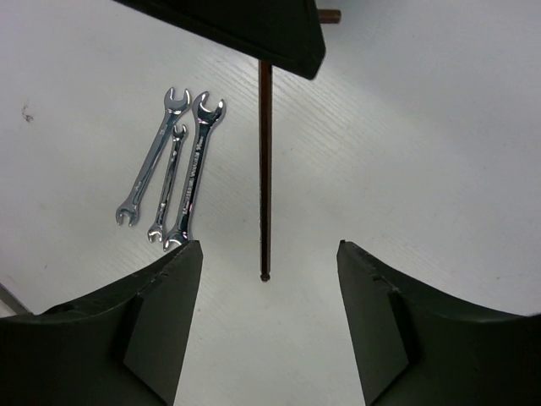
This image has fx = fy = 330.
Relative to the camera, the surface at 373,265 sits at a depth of 4 inches.
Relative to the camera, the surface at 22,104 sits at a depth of 13 inches.
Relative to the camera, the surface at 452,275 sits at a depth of 11 inches.
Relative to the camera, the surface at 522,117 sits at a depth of 11 inches.
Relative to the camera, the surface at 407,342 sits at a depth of 3 inches.
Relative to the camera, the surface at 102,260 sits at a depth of 12 inches.
